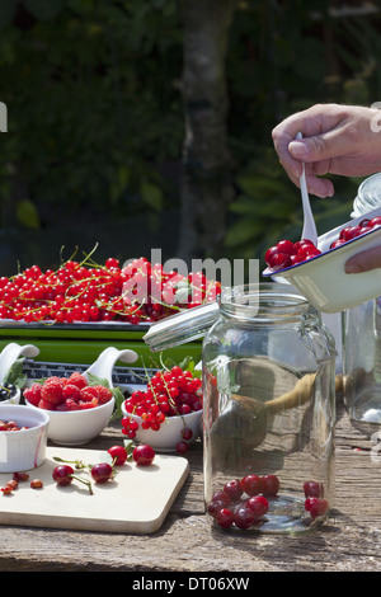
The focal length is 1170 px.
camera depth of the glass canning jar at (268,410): 4.0 feet
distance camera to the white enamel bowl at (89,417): 4.5 feet
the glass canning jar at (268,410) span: 0.8 feet
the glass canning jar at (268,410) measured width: 0.4 feet
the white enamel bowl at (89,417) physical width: 0.3 feet
